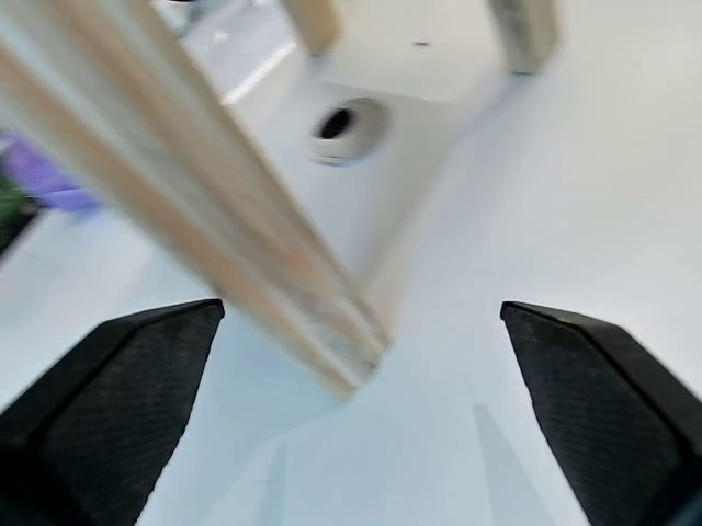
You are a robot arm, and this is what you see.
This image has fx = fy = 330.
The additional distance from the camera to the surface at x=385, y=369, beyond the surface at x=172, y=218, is 2.4 in.
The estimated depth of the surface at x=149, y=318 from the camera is 2.8 in.
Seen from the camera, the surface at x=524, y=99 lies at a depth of 7.3 in.
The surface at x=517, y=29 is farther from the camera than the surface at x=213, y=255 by 3.4 in.
